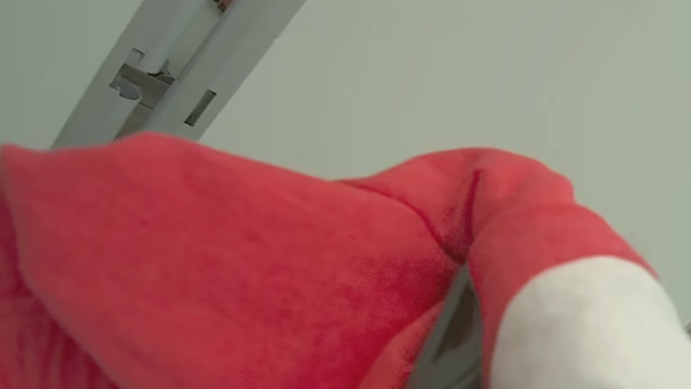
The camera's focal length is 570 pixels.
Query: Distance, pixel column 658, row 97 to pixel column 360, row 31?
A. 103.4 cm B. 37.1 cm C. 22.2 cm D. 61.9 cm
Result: B
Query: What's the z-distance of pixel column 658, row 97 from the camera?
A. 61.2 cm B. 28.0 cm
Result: A
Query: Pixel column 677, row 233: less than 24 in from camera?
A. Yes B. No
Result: B
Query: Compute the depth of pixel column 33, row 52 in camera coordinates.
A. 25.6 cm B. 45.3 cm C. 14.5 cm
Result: B
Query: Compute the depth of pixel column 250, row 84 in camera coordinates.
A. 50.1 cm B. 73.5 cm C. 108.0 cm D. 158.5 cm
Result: A
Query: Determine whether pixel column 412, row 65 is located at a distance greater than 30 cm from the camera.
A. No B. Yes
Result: B
